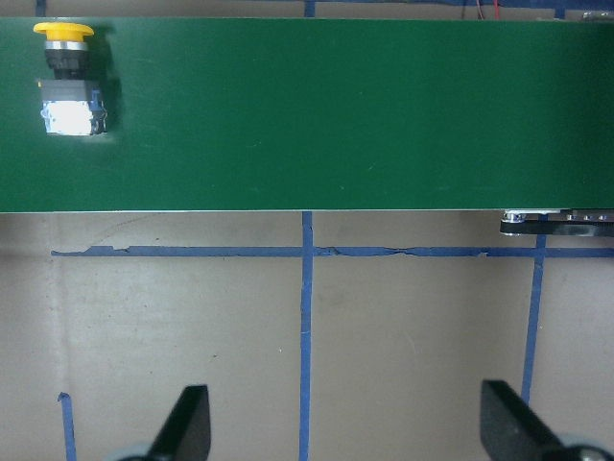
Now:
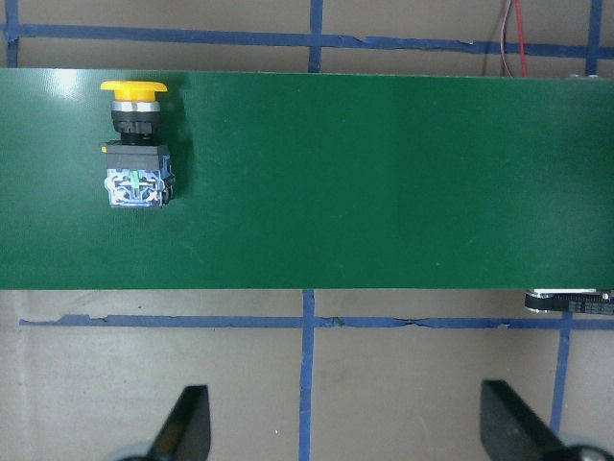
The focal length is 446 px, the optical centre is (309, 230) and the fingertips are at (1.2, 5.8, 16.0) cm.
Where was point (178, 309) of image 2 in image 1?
[192, 240]
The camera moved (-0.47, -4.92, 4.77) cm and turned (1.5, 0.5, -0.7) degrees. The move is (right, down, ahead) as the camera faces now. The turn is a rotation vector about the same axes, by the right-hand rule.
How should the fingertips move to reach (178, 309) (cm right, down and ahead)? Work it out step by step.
Same point in image 1: (192, 240)
Lens distortion: small
Corrected for the turn = (192, 240) rotated by (-1.5, -0.5, 0.7) degrees = (188, 250)
Shift in y = 250 − 309 = -59 px
Pixels from centre = 250 − 230 = 20 px
Depth = (focal length × move down − pixels from centre × move ahead) / shift = (446 × (-4.92) − 20 × 4.77) / (-59) = (-2194.32 − 95.4) / (-59) = -2289.72 / (-59) = 38.8 cm
Right of the camera = (x − centre x) × depth / focal length = (178 − 309) × 38.8 / 446 = -11.4 cm
Down from the camera = (y − centre y) × depth / focal length = (309 − 230) × 38.8 / 446 = 6.9 cm
Offset = (right, down, depth) − fingertips = (-11.4, 6.9, 38.8) − (1.2, 5.8, 16.0) = (-12.6, 1.1, 22.8) cm
Between the fingers? no
